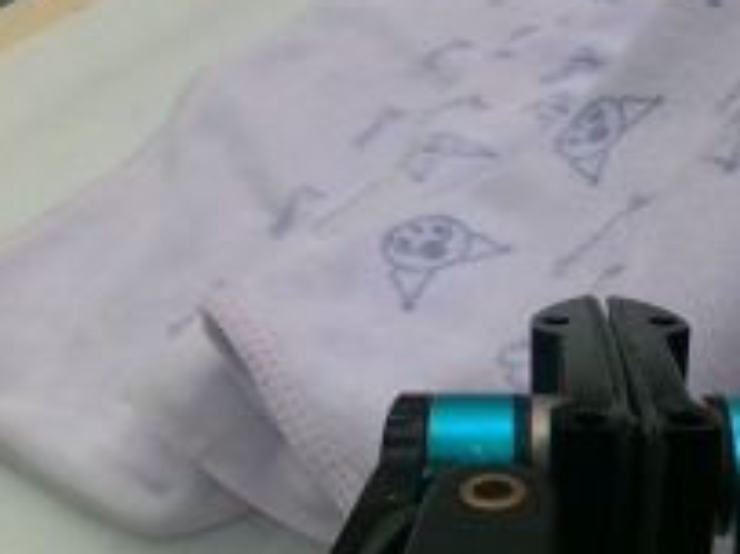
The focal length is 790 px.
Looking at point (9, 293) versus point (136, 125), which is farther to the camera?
point (136, 125)

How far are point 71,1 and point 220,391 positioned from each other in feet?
0.997

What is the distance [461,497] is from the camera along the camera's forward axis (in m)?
0.071

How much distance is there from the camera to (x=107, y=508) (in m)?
0.231

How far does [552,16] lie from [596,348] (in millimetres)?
290

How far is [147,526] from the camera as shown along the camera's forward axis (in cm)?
22.6

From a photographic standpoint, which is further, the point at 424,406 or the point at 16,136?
the point at 16,136

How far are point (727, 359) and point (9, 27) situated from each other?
15.71 inches

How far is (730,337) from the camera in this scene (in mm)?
133

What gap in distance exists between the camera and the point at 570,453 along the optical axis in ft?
0.262

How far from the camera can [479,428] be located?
0.086m

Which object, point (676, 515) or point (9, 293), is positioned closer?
point (676, 515)

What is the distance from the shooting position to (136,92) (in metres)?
0.369

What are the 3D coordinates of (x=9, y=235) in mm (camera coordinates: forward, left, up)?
(311, 125, 14)

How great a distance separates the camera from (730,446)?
0.078 meters

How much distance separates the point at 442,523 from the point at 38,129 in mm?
338

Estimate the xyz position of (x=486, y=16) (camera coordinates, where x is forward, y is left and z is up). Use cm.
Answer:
(36.1, -5.4, 11.7)
